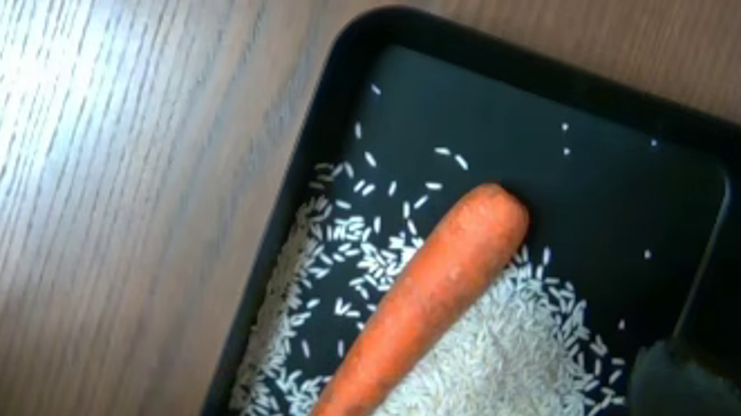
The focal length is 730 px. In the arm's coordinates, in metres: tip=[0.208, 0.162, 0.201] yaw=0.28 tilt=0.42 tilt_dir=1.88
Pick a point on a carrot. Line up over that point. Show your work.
Carrot: at (410, 316)
Where the gripper would land: (296, 193)
Error right in the picture ~ 0.045 m
Error up in the picture ~ -0.046 m
Picture right, in the arm's axes = (cos(yaw), sin(yaw)) = (cos(0.28), sin(0.28)) = (0.961, 0.276)
Picture up, in the arm's axes = (-sin(yaw), cos(yaw)) = (-0.276, 0.961)
Move = error right * picture right + error up * picture up = 0.045 * (0.961, 0.276) + (-0.046) * (-0.276, 0.961) = (0.056, -0.032) m
Goal = tip + move = (0.208, 0.162) + (0.056, -0.032) = (0.264, 0.130) m
Length of the move = sqrt(0.056**2 + (-0.032)**2) = 0.064 m
Lined up before moving (within 0.02 m)? 0.064 >= 0.02, so no
